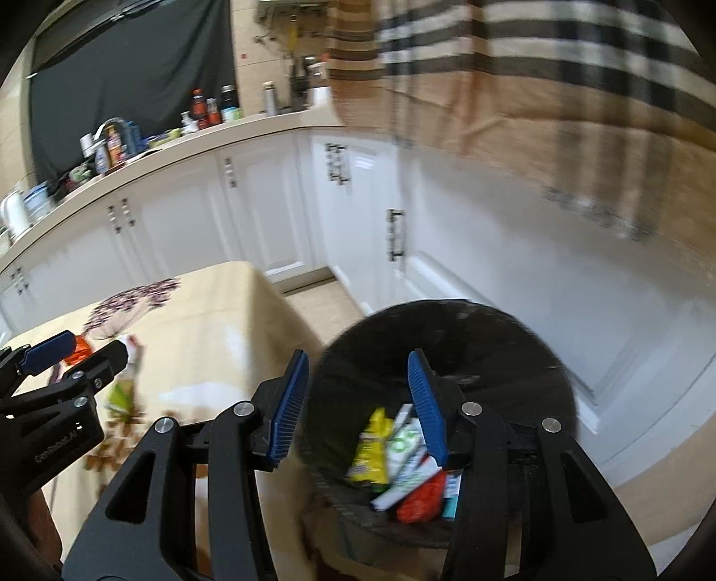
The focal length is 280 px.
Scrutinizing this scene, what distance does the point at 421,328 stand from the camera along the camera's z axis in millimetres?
336

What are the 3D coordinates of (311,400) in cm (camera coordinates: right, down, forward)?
(-4.5, 10.6, 24.2)

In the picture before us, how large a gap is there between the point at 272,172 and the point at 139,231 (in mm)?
576

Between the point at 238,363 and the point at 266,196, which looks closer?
the point at 238,363

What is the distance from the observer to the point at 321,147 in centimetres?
81.8

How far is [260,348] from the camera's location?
21.2 cm

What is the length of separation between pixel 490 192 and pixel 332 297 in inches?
37.33

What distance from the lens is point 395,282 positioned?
649 millimetres

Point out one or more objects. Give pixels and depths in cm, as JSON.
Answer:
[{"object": "black bin", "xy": [447, 339], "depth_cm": 33.9}]

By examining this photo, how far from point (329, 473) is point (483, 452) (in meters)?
0.188

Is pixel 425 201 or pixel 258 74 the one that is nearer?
pixel 425 201

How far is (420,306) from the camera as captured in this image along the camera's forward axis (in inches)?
12.88

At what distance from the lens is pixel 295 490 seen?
0.150 m

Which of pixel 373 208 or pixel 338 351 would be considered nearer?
pixel 338 351

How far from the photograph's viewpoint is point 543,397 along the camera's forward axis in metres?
0.226

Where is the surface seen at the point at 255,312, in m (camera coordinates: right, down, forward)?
(-0.094, 0.022, 0.237)

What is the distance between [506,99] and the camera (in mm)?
180

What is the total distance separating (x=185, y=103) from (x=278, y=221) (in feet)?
3.112
